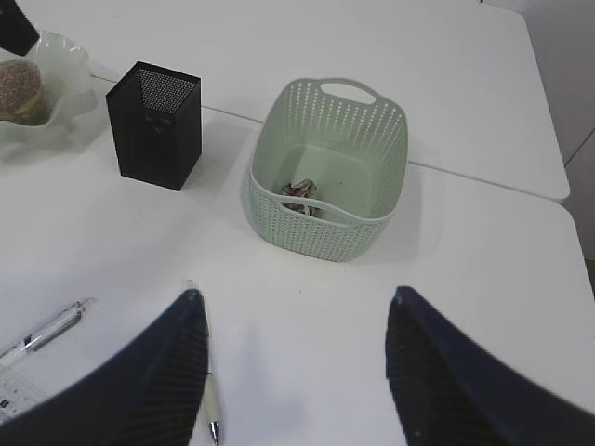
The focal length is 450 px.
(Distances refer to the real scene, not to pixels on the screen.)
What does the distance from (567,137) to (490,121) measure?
1.826ft

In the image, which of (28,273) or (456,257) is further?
(456,257)

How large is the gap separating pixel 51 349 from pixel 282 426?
0.20 metres

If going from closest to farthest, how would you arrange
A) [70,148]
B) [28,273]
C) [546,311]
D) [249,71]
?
[28,273], [546,311], [70,148], [249,71]

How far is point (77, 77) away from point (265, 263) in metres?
0.34

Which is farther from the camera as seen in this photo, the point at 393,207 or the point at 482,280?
the point at 482,280

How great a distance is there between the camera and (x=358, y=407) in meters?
0.39

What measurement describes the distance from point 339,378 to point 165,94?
351 millimetres

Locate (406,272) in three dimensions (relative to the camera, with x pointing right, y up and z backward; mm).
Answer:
(117, -74, -495)

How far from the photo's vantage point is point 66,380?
371mm

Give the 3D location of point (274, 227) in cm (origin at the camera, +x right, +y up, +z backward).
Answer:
(-2.4, -2.3, -45.8)

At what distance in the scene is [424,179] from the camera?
0.60m

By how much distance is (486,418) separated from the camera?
6.5 centimetres

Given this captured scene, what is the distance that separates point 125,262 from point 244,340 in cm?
14.3

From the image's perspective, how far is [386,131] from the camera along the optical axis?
22.11 inches

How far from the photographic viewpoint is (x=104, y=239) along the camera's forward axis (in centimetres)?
46.6

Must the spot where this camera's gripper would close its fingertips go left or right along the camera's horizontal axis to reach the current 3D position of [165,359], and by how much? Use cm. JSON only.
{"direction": "left", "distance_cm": 2.4}

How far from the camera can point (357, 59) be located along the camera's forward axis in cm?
76.9

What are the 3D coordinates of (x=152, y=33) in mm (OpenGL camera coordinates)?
(-235, 273, -735)

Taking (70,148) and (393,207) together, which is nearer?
(393,207)

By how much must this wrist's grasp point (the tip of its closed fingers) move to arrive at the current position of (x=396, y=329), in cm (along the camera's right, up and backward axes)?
(2.5, -0.5, 1.1)

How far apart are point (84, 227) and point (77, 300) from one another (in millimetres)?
86

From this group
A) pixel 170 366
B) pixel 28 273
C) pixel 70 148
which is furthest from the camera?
pixel 70 148

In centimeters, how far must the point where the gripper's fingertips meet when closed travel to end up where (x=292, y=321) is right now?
32.6

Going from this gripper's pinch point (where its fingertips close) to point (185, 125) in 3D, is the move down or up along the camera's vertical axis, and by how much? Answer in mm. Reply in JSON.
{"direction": "up", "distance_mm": 109}

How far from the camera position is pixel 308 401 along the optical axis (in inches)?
15.30

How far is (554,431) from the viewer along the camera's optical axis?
61mm
